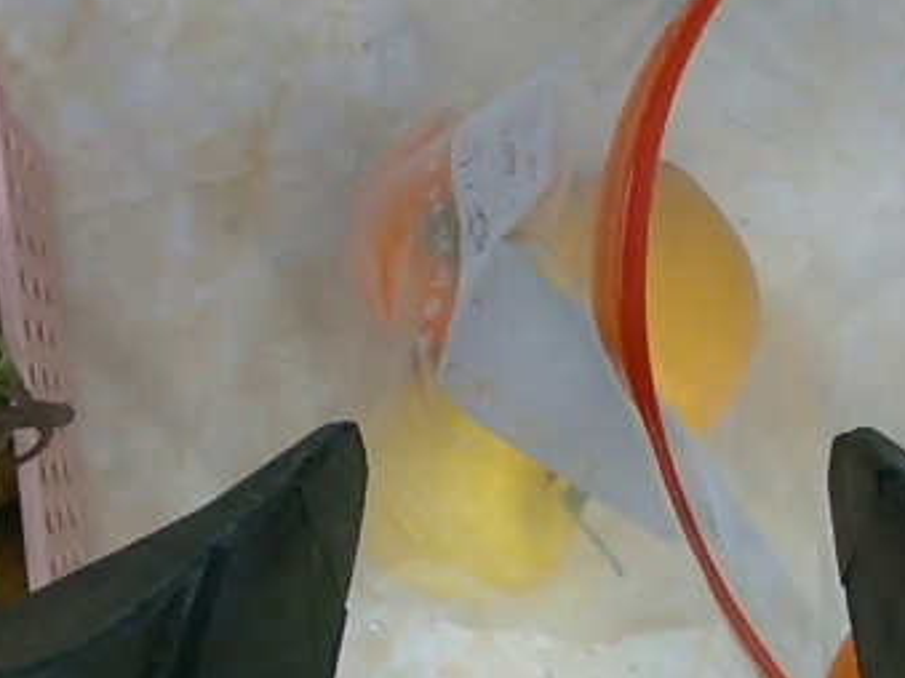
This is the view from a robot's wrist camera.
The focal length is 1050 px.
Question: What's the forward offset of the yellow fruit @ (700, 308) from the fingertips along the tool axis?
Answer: 0.118 metres.

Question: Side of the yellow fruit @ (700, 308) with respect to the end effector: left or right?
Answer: Right.

